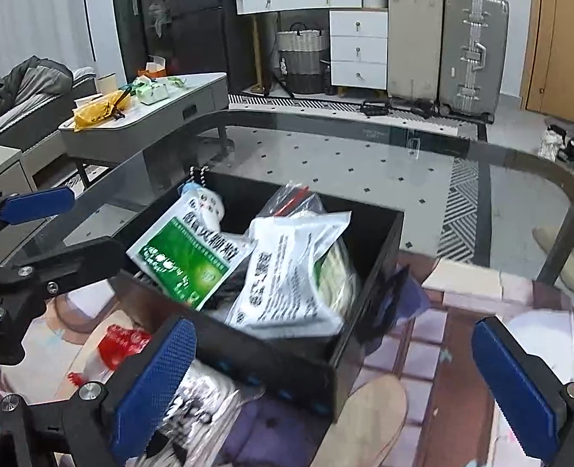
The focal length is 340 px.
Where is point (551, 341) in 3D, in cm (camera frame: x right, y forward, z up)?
(19.4, 18.5, -8.4)

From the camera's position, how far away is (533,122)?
1.60m

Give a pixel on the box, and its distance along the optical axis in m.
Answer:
[367, 285], 0.162 m

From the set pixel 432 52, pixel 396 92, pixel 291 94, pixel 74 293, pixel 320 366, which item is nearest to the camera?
pixel 320 366

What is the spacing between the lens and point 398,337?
0.22m

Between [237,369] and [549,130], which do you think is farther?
[549,130]

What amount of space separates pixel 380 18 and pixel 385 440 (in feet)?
6.35

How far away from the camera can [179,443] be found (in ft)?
0.51

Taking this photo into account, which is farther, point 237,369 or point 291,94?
point 291,94

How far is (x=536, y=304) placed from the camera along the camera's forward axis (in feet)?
0.70

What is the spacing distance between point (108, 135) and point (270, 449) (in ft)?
3.70

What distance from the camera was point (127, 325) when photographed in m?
0.25

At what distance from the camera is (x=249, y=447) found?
169mm

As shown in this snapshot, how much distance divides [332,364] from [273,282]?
0.07 meters

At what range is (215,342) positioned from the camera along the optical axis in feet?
0.57

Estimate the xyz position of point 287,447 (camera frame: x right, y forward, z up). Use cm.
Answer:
(-0.4, 16.8, -12.4)

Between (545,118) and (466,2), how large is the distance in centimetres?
101.9

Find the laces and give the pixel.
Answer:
(187, 444)

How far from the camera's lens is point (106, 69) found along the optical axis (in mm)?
2682
